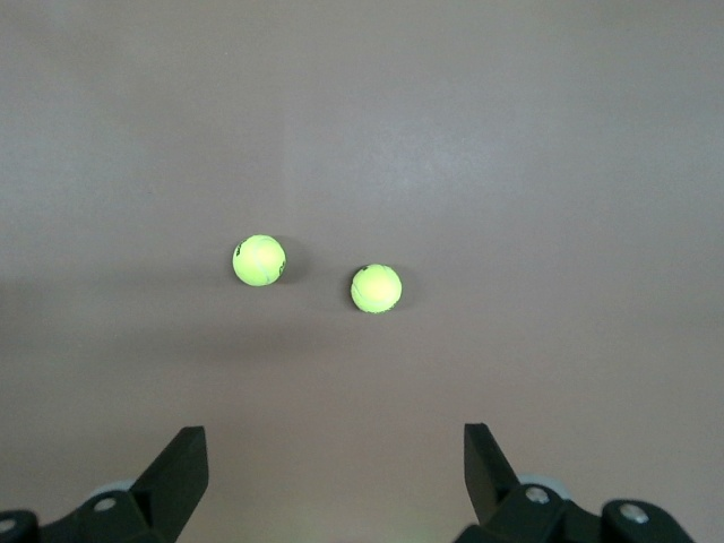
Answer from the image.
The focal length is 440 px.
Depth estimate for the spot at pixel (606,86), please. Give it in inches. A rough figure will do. 23
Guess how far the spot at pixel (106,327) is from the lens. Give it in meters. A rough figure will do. 0.61
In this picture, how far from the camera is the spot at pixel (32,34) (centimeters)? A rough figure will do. 55
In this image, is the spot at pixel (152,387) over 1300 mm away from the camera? nope
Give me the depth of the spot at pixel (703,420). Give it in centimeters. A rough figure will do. 68
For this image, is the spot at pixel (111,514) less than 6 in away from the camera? yep
